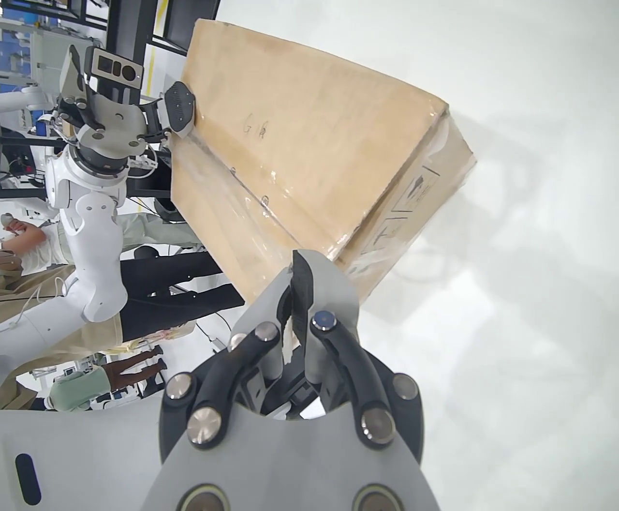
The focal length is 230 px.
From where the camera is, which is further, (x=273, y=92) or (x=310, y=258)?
(x=273, y=92)

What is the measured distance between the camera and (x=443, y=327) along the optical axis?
0.29 m

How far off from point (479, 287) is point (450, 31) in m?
0.28

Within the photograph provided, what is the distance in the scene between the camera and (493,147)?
0.734 feet

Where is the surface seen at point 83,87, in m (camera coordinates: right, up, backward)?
(-0.217, 0.163, -0.207)

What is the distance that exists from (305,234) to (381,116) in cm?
9.8

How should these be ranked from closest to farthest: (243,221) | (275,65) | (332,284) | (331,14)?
(332,284) → (275,65) → (243,221) → (331,14)

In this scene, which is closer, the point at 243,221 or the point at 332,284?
the point at 332,284

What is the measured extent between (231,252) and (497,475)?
1.431ft

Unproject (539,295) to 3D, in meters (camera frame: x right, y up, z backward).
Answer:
(0.236, -0.042, -0.219)

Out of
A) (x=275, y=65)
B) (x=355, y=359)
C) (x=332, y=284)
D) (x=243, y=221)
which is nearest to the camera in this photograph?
(x=355, y=359)

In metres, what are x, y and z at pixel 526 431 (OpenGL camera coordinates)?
(0.254, -0.203, -0.241)

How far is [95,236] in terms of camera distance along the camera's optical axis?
0.38m

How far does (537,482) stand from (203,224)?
0.52 metres

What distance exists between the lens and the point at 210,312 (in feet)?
3.34

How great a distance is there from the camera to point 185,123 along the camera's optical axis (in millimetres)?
270

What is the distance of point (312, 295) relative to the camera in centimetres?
9.6

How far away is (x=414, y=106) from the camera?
0.13 metres

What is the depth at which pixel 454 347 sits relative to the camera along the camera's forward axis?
0.28 metres

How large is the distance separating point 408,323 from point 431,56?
0.33 metres

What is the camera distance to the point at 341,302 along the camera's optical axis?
3.65 inches

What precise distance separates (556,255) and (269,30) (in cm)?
54.1

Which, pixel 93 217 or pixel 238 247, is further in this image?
pixel 93 217
